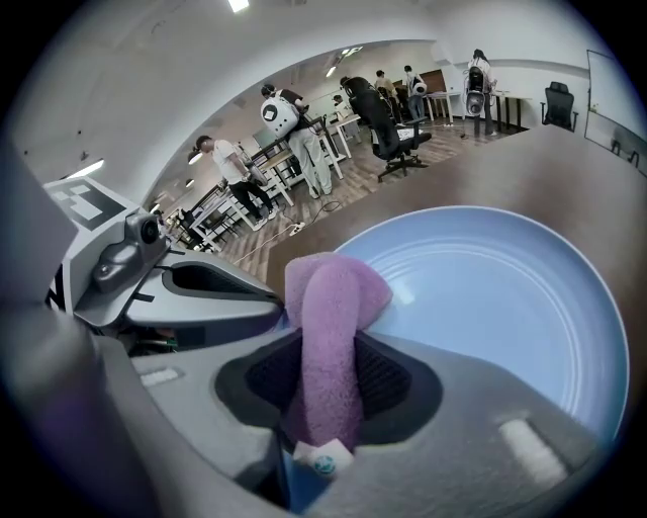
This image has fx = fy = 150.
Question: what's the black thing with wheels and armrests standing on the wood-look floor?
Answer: it's an office chair.

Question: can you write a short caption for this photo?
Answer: a robot gripper holds a fuzzy item at a table while people work in the room behind.

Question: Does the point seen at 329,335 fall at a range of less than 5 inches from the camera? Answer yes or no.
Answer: Yes.

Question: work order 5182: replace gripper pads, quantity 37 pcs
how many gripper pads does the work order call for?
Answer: it calls for 37 pcs.

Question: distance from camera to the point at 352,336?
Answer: 3.4 inches.

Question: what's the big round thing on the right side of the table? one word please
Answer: plate

